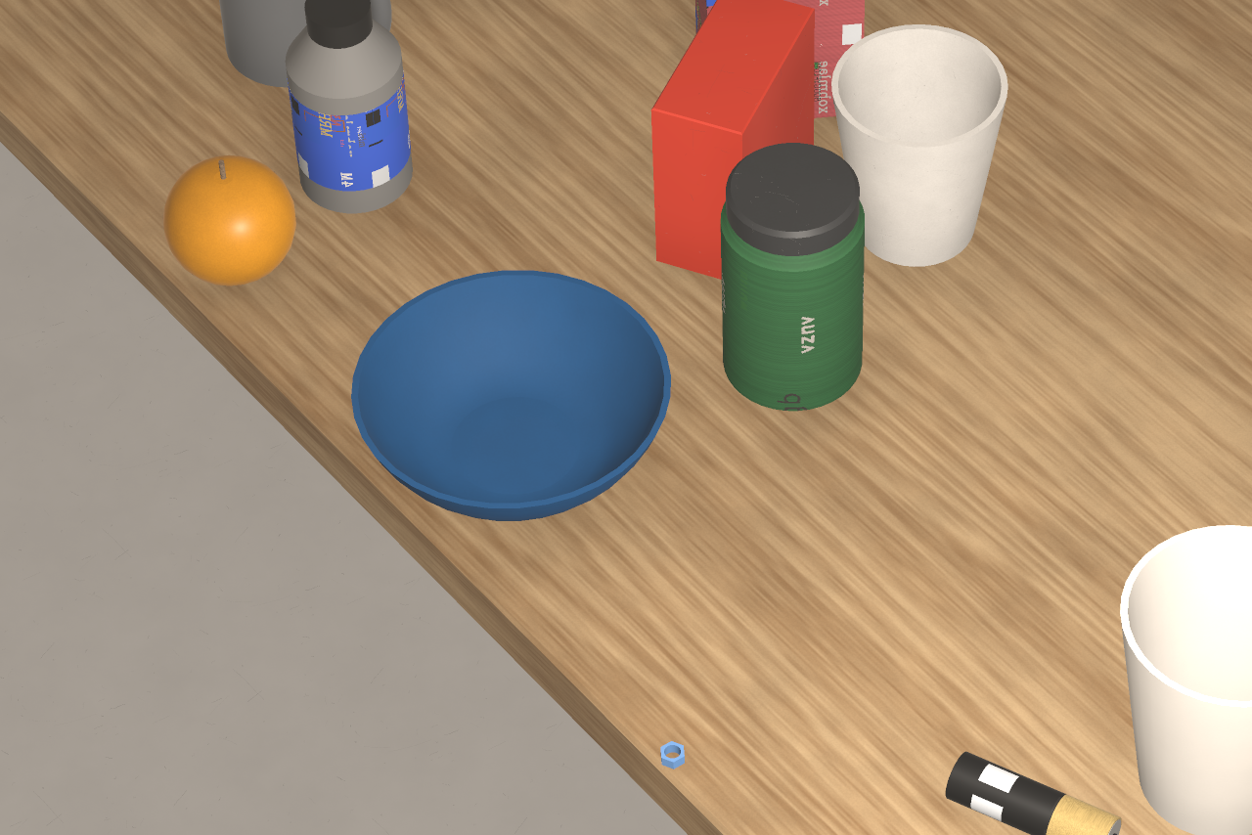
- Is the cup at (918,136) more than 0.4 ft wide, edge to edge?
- No
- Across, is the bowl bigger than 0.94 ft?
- No
